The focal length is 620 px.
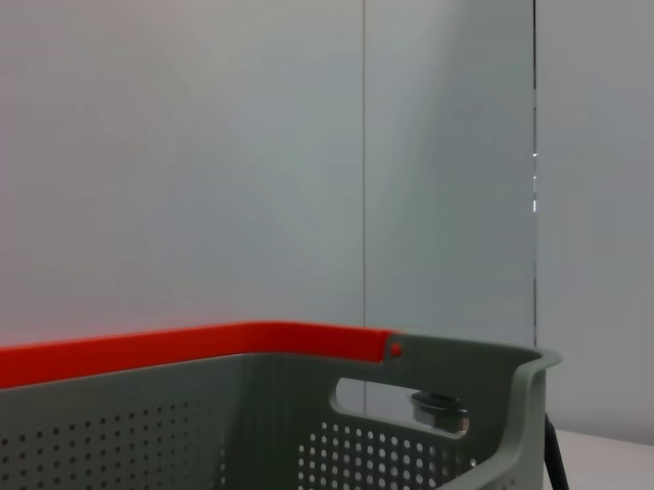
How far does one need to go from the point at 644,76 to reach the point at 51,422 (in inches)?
32.22

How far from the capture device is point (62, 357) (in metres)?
0.39

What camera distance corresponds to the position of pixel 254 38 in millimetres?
522

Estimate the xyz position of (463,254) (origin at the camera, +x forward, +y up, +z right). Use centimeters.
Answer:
(78.0, -0.7, 17.9)

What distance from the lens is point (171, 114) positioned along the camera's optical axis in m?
0.46

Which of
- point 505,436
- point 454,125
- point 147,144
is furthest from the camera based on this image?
point 454,125

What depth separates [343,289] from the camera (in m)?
0.61

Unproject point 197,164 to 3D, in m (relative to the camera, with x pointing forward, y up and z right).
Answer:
(0.482, 0.066, -0.095)

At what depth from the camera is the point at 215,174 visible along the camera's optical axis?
0.49 metres

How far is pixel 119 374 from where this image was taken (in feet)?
1.36

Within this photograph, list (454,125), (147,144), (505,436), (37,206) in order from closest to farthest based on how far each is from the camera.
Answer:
1. (505,436)
2. (37,206)
3. (147,144)
4. (454,125)

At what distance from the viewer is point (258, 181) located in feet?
1.73

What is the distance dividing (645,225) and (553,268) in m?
0.13

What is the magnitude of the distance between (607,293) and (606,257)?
0.162 ft

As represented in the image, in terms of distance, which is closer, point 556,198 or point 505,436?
point 505,436

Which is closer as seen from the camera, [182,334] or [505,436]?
[505,436]

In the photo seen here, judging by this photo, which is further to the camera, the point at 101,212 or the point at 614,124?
the point at 614,124

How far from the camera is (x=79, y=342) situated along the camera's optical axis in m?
0.40

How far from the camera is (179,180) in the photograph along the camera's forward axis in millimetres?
470

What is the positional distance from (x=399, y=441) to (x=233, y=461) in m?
0.13

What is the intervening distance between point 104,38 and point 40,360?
0.708 ft

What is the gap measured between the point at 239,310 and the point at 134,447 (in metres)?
0.14

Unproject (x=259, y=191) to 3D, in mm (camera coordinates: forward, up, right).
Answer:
(529, 49, -52)
